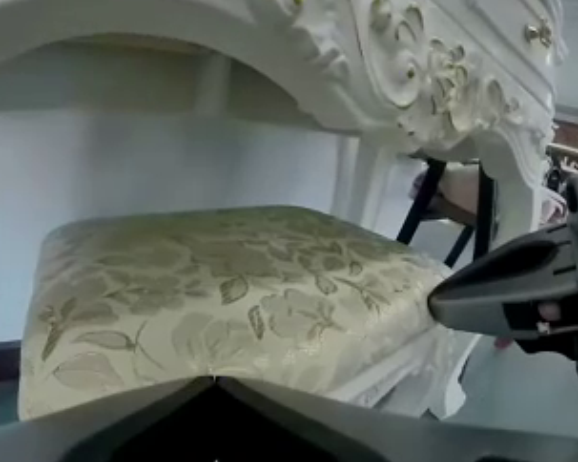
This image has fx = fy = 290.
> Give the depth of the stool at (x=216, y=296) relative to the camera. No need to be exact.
approx. 0.15 m
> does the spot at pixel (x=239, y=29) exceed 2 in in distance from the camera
yes
